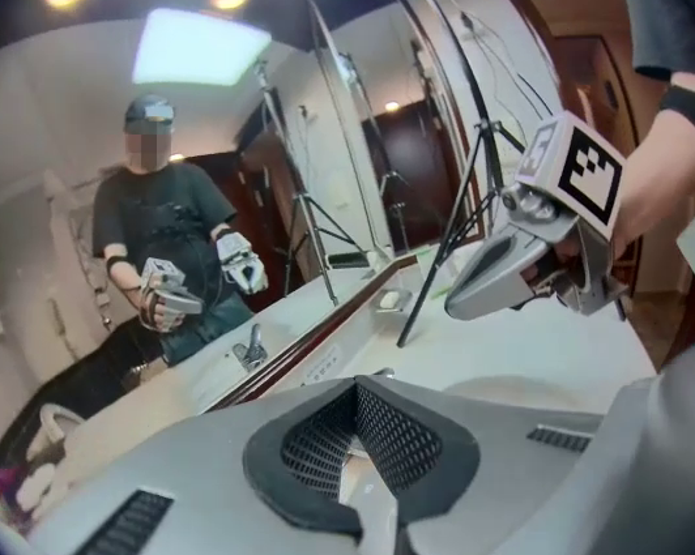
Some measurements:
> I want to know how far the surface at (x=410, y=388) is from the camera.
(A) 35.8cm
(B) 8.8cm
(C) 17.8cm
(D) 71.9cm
(B) 8.8cm
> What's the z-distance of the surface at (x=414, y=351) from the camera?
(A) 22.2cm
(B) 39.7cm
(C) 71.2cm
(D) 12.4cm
(B) 39.7cm
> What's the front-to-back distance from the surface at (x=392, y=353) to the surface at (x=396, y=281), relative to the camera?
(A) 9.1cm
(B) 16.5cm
(B) 16.5cm
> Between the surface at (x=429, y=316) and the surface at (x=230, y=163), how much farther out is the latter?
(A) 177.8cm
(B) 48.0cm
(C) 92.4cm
(C) 92.4cm
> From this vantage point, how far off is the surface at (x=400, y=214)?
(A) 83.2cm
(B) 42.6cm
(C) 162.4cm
(A) 83.2cm
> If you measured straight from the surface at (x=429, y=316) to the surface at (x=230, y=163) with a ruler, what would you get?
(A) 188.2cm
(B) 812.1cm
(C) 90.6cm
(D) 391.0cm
(A) 188.2cm
